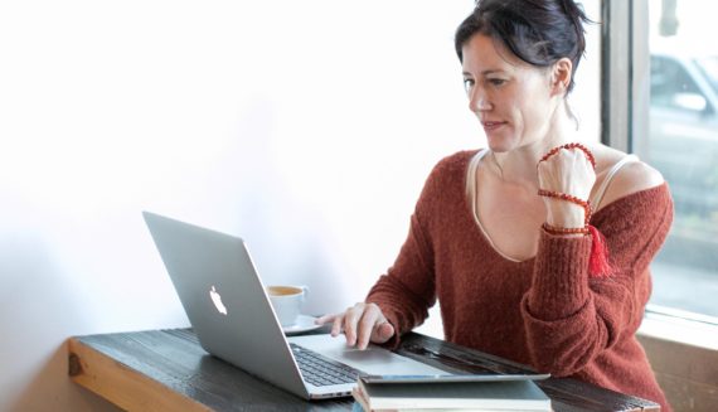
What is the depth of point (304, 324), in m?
2.600
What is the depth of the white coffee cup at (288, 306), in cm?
260.3
